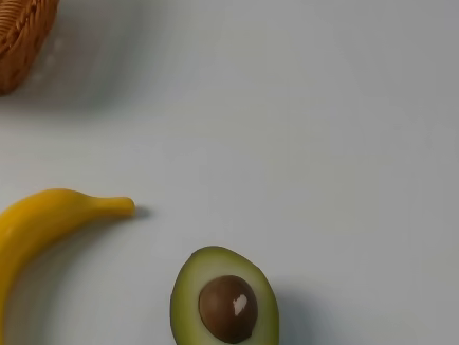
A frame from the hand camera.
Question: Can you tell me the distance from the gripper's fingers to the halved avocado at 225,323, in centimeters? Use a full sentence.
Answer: Distance from the claw tips to the halved avocado at 225,323 is estimated at 24 cm.

